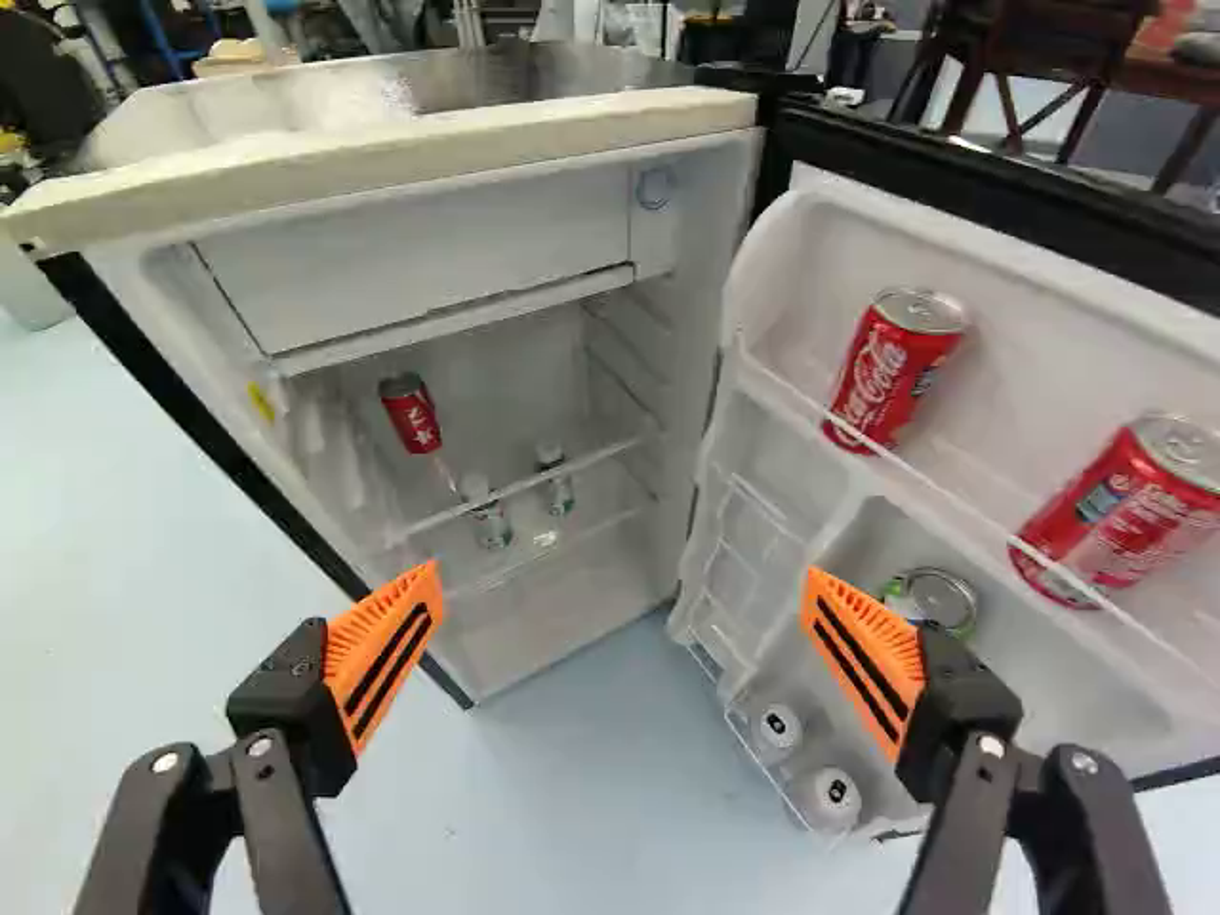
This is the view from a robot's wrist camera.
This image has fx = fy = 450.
Operator: Could you estimate how far the fridge @ (431, 166) is from the camera, in cm? Answer in a sentence.
Robot: The fridge @ (431, 166) sits about 25.7 cm away.
Operator: Tell me how wide the red can @ (406, 412) is. Report lengths in cm. Tell me briefly.
Robot: Somewhere near 5.9 cm.
Operator: i need the depth for the red can @ (406, 412)
Report lengths in cm. Answer in a sentence.
Robot: The camera is 58.1 cm from the red can @ (406, 412).
Operator: Tell me how long the red can @ (406, 412) is, end to end. Report lengths in cm. Answer in a sentence.
Robot: My estimate is 10.9 cm.
